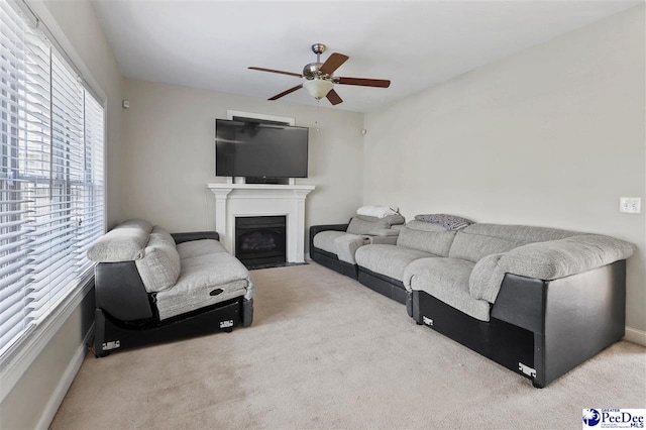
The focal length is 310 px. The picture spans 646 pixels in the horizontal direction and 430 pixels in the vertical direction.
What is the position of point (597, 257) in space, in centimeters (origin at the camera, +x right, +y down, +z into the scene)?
(176, 28, 201)

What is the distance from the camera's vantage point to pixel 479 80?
3436mm

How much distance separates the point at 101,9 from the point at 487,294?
11.4 ft

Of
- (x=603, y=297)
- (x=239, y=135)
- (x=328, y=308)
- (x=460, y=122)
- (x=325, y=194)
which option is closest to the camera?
(x=603, y=297)

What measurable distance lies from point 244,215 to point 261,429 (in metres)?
3.41

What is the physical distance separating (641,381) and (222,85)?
476cm

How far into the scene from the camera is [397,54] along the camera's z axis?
312 centimetres

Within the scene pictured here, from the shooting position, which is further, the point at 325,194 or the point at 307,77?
the point at 325,194

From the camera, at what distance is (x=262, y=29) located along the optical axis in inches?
106

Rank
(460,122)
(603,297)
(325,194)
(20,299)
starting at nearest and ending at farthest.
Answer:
(20,299) < (603,297) < (460,122) < (325,194)

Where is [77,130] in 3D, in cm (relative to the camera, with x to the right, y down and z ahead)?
(-167, -57, 212)

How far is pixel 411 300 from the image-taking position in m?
2.70

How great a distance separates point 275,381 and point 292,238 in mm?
3165

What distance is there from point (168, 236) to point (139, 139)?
5.00 feet

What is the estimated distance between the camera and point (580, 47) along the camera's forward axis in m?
2.60

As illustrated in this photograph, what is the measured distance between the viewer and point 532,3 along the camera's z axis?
7.48ft

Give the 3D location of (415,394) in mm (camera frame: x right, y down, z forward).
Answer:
(514, 997, 1735)

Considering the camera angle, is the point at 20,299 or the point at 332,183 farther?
the point at 332,183

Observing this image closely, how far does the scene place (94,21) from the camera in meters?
2.43

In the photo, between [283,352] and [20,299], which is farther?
[283,352]

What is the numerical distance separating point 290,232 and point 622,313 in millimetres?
3825

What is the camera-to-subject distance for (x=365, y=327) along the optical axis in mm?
2592

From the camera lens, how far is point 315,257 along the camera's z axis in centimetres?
493
